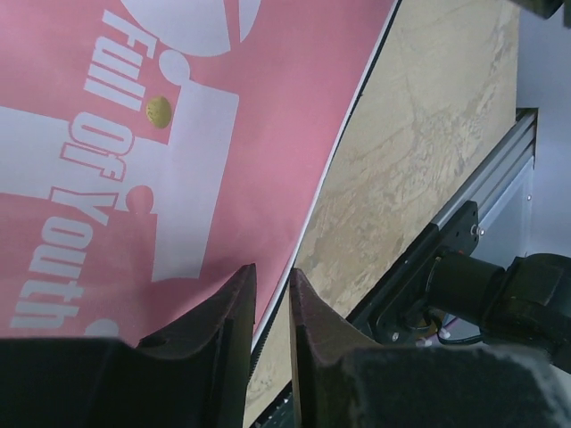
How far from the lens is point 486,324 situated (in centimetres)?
30.4

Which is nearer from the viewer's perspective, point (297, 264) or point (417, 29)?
point (297, 264)

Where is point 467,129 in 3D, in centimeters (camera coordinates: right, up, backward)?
(18.9, 9.4, -37.2)

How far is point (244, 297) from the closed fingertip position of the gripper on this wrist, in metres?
0.040

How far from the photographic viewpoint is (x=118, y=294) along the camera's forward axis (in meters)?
0.134

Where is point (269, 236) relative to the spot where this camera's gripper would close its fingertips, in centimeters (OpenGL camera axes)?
(-0.3, 1.5, -2.6)

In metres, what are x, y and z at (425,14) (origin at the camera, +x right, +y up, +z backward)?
(0.107, 0.161, -0.274)

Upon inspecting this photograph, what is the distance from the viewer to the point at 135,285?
0.451 ft

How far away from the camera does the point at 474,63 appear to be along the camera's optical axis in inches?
13.62

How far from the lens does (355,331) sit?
8.3cm

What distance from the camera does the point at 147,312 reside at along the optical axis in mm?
142

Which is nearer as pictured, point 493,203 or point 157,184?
point 157,184

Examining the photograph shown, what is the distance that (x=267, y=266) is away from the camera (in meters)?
0.176

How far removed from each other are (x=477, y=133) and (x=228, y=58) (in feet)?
1.123

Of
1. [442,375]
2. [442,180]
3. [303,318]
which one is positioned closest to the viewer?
[442,375]

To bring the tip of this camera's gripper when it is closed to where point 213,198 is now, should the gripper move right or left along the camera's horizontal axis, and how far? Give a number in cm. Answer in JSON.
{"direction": "left", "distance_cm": 2.6}

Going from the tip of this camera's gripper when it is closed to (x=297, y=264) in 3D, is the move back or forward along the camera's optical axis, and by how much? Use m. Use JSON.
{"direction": "forward", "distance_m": 0.100}

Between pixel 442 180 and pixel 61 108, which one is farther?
pixel 442 180

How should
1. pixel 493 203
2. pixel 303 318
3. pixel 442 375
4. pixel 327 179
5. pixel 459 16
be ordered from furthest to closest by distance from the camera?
pixel 493 203
pixel 459 16
pixel 327 179
pixel 303 318
pixel 442 375

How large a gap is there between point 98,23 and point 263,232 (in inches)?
4.12

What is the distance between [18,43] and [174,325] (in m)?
0.097

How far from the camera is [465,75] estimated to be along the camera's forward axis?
1.118 ft

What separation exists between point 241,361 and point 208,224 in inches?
2.90

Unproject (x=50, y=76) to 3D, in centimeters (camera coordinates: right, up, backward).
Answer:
(-7.7, 4.5, -10.9)

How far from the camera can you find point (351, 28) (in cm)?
17.5

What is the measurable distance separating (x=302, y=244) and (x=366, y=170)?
0.081 metres

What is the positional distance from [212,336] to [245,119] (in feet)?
0.345
